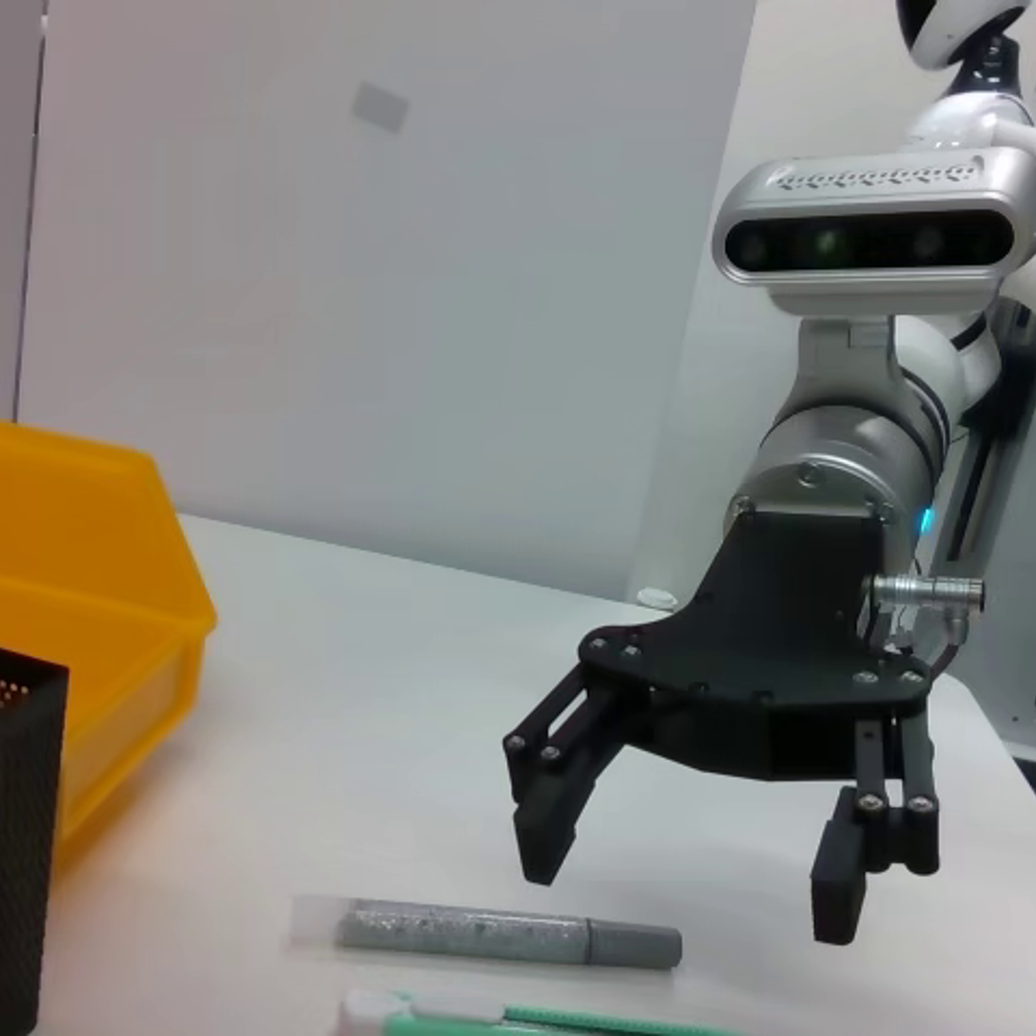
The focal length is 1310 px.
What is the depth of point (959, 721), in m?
0.713
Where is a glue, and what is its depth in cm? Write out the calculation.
Position in the image: (506, 937)
Endpoints: (291, 919), (683, 951)
Size in pixels = sqrt((683 - 291)**2 + (951 - 919)**2) = 393 px
Physical size ~ 13.1 cm
Depth = focal length * physical size / size in pixels = 1310 * 13.1 / 393 = 43.7 cm
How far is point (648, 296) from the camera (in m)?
0.783
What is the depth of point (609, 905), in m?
0.479
